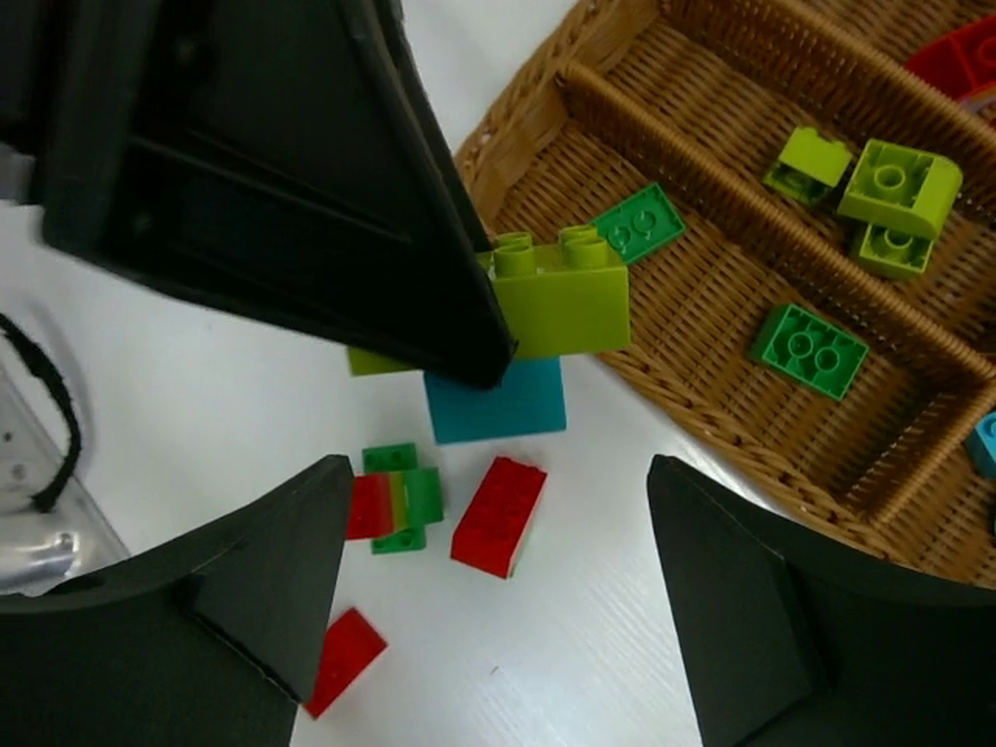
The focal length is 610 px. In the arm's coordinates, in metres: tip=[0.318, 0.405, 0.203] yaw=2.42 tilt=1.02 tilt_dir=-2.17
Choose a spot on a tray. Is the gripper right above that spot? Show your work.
Tray: at (732, 444)
Going straight down, the gripper lands at: (571, 472)
Gap right in the image ≈ 0.080 m
Gap up in the image ≈ 0.012 m
Image right, in the arm's axes = (cos(yaw), sin(yaw)) = (cos(2.42), sin(2.42)) = (-0.751, 0.661)
Image up, in the arm's axes = (-sin(yaw), cos(yaw)) = (-0.661, -0.751)
Move = gap right × image right + gap up × image up = 0.080 × (-0.751, 0.661) + 0.012 × (-0.661, -0.751) = (-0.068, 0.044) m
Target = tip + move = (0.318, 0.405) + (-0.068, 0.044) = (0.250, 0.449) m
Distance to move = √((-0.068)² + 0.044²) = 0.081 m
Lined up (within 0.02 m)? 0.081 ≥ 0.02, so no
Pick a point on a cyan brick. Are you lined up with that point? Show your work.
Cyan brick: at (495, 400)
Going straight down, the gripper lands at: (571, 472)
Gap right in the image ≈ 0.002 m
Gap up in the image ≈ 0.015 m
Image right, in the arm's axes = (cos(yaw), sin(yaw)) = (cos(2.42), sin(2.42)) = (-0.751, 0.661)
Image up, in the arm's axes = (-sin(yaw), cos(yaw)) = (-0.661, -0.751)
Move = gap right × image right + gap up × image up = 0.002 × (-0.751, 0.661) + 0.015 × (-0.661, -0.751) = (-0.011, -0.010) m
Target = tip + move = (0.318, 0.405) + (-0.011, -0.010) = (0.307, 0.395) m
Distance to move = √((-0.011)² + (-0.010)²) = 0.015 m
Lined up (within 0.02 m)? 0.015 < 0.02, so yes
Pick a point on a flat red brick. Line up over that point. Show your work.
Flat red brick: at (346, 659)
Going straight down, the gripper lands at: (571, 472)
Gap right in the image ≈ -0.130 m
Gap up in the image ≈ -0.106 m
Image right, in the arm's axes = (cos(yaw), sin(yaw)) = (cos(2.42), sin(2.42)) = (-0.751, 0.661)
Image up, in the arm's axes = (-sin(yaw), cos(yaw)) = (-0.661, -0.751)
Move = gap right × image right + gap up × image up = -0.130 × (-0.751, 0.661) + (-0.106) × (-0.661, -0.751) = (0.168, -0.006) m
Target = tip + move = (0.318, 0.405) + (0.168, -0.006) = (0.486, 0.399) m
Distance to move = √(0.168² + (-0.006)²) = 0.168 m
Lined up already (within 0.02 m)? 0.168 ≥ 0.02, so no
